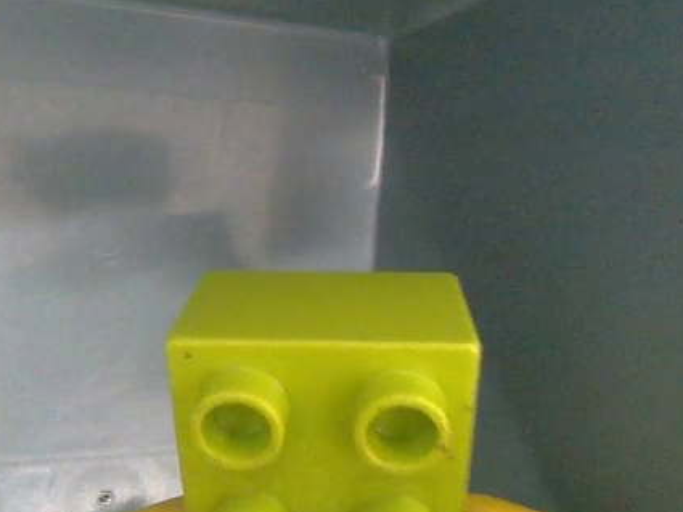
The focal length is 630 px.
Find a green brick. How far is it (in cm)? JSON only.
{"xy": [325, 387], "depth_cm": 6.6}
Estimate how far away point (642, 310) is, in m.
0.08
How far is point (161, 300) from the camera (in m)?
0.14
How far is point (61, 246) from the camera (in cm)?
13.6
